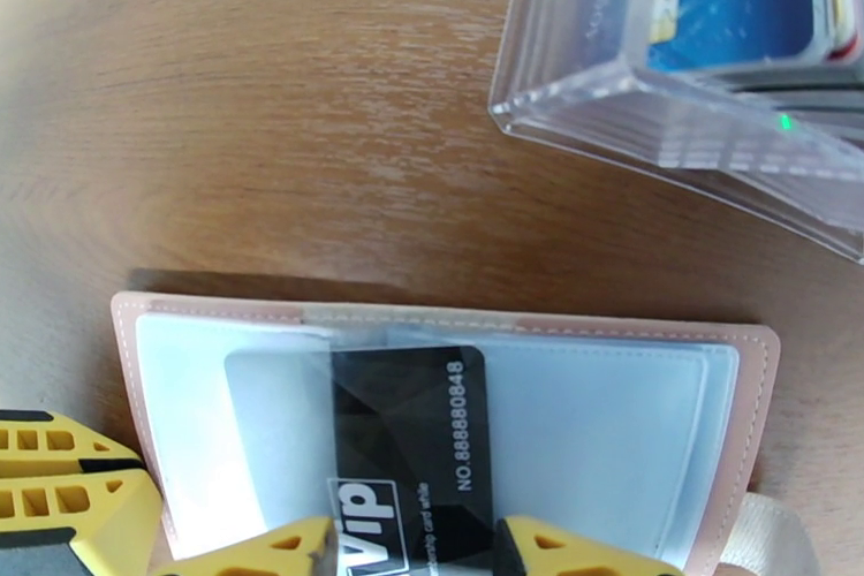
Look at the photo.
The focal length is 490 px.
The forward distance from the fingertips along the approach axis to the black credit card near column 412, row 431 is 1.2 centimetres.
